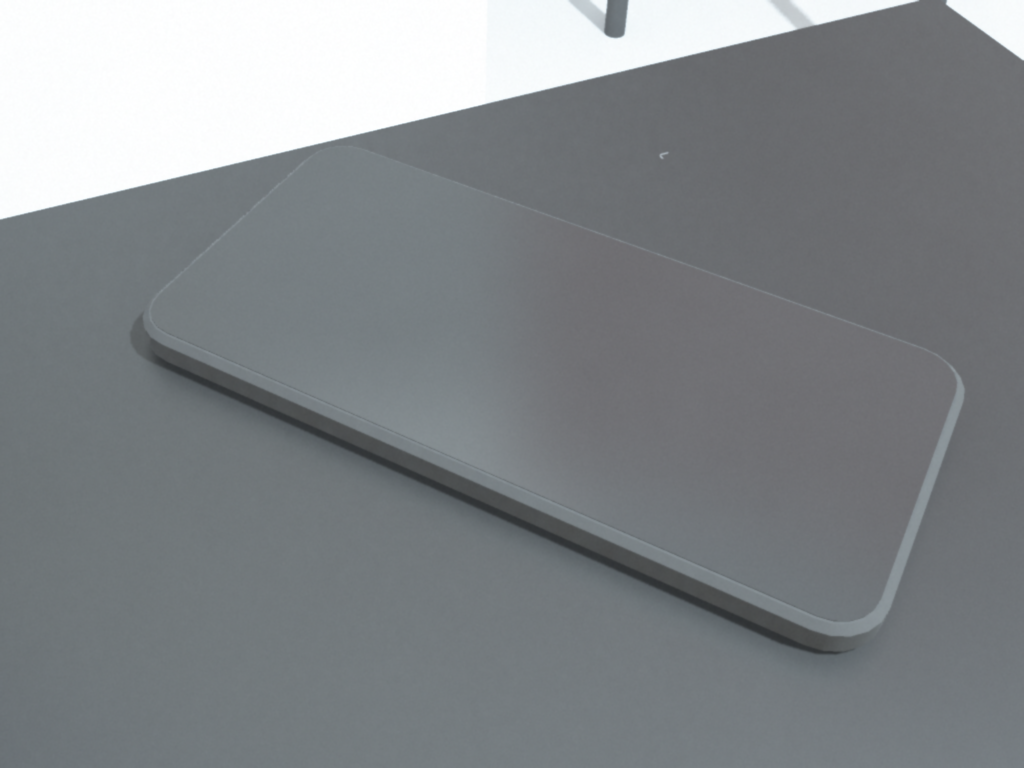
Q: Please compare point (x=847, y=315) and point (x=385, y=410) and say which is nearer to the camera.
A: The nearer one is point (x=385, y=410).
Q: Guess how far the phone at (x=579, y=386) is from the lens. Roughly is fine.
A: I'd say 0.24 meters.
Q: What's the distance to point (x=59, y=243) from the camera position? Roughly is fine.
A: Roughly 0.27 meters from the viewpoint.
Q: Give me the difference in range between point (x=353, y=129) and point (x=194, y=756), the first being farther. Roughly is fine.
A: 0.56 meters, approximately.
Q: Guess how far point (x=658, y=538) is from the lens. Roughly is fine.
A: That's 0.21 meters.
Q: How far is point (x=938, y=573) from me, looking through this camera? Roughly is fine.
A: Somewhere near 0.22 meters.
